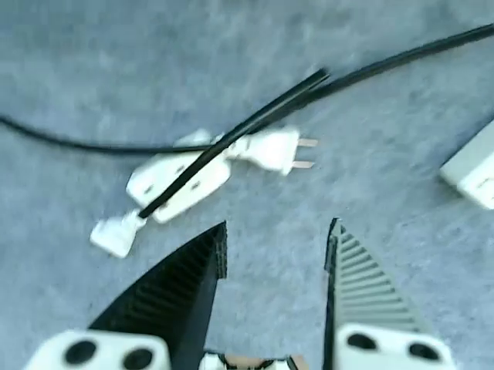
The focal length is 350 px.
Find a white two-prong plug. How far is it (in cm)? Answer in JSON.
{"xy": [270, 148], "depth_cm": 17.5}
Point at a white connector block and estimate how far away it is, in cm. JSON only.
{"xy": [468, 171], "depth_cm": 17.8}
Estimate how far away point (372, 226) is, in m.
0.213
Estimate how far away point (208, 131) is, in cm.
18.4
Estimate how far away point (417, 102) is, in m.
0.177
